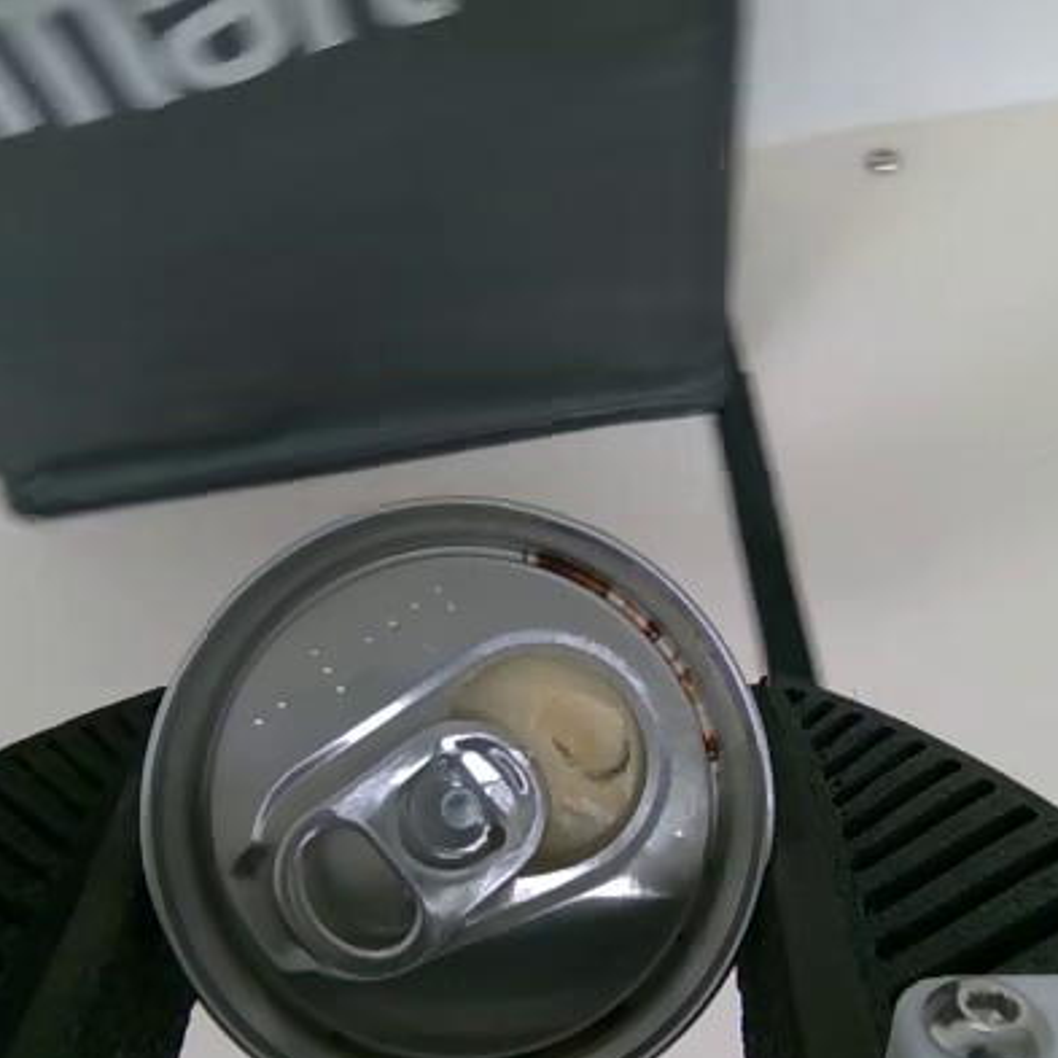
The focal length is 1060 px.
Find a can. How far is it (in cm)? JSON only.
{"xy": [459, 819], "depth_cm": 9.0}
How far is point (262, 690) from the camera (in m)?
0.096
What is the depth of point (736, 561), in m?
0.395
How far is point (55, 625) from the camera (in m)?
0.413
